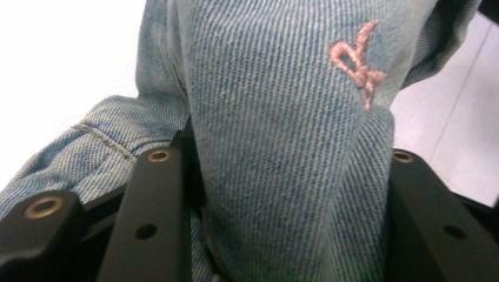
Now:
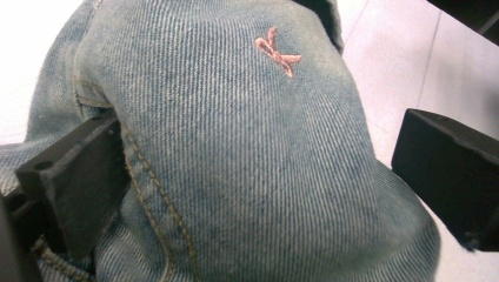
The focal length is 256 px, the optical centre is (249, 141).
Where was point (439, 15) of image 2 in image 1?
[490, 28]
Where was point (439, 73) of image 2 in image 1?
[477, 91]
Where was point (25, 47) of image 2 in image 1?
[89, 42]
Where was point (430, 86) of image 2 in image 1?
[464, 104]
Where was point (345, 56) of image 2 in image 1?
hidden
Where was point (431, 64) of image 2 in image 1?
[470, 80]
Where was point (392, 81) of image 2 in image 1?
[422, 96]
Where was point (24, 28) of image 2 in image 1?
[90, 26]
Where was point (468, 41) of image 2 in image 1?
out of view
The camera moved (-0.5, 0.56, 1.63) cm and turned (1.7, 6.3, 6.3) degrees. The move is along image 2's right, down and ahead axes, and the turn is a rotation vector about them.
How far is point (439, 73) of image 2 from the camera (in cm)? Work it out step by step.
Same point in image 1: (477, 91)
Lens distortion: small
With the camera's turn undone = (477, 91) rotated by (-1.7, -6.3, -6.3) degrees = (424, 82)
Disparity in x = 424 - 439 = -15 px
Pixels from centre = 424 - 249 = 175 px
Depth = (focal length × move right - pixels from centre × move ahead) / disparity = (256 × (-0.5) - 175 × 1.63) / (-15) = (-128 - 285.25) / (-15) = -413.25 / (-15) = 27.6 cm
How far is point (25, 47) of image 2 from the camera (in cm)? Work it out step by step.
Same point in image 1: (89, 42)
Lens distortion: small
With the camera's turn undone = (89, 42) rotated by (-1.7, -6.3, -6.3) degrees = (38, 64)
Disparity in y = 64 - 47 = 17 px
Pixels from centre = 64 - 141 = -77 px
Depth = (focal length × move down - pixels from centre × move ahead) / disparity = (256 × 0.56 - (-77) × 1.63) / 17 = (143.36 - (-125.51)) / 17 = 268.87 / 17 = 15.8 cm
